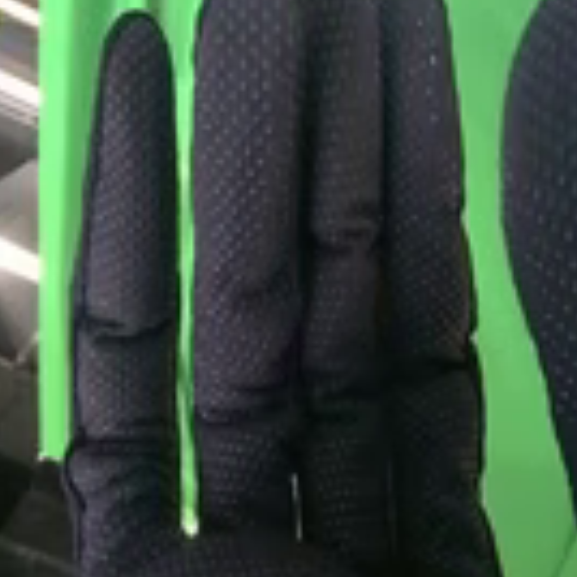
How far is the point at (2, 165) to the point at (6, 428) (m)? 1.48 m.
I want to know how far the point at (540, 462) is from the point at (2, 376). (in m) 2.77 m.
What's the range from the camera to the point at (2, 376) (m)? 2.80 m.
Which has the larger depth value, the point at (6, 428) or the point at (2, 165)? The point at (2, 165).
